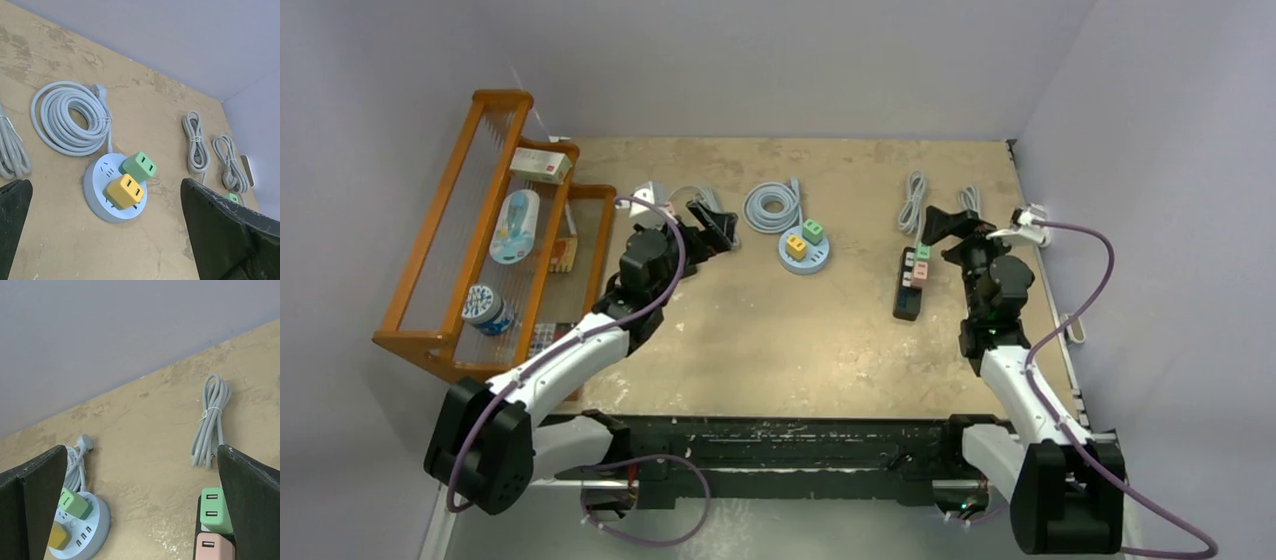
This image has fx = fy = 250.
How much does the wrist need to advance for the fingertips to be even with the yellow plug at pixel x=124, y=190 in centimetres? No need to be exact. 10 cm
